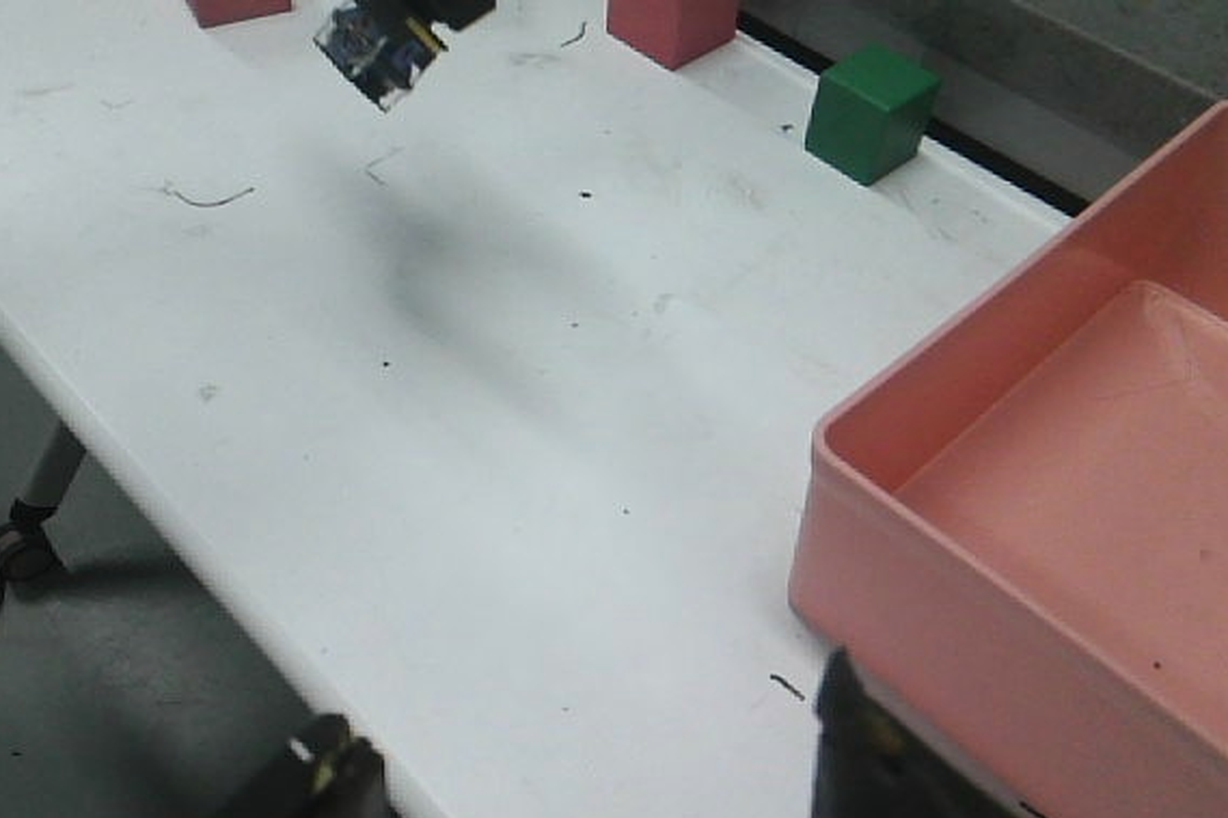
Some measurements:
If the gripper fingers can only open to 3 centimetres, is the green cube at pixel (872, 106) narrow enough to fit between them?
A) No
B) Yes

A)

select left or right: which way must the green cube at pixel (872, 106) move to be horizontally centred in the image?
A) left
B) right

A)

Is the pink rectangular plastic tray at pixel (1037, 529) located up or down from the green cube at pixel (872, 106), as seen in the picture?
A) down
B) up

A)

